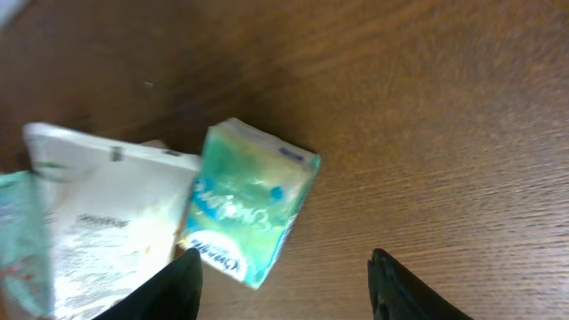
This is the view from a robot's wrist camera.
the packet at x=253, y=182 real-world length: 7.3 cm
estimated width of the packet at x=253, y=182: 5.1 cm
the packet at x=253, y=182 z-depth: 12.8 cm
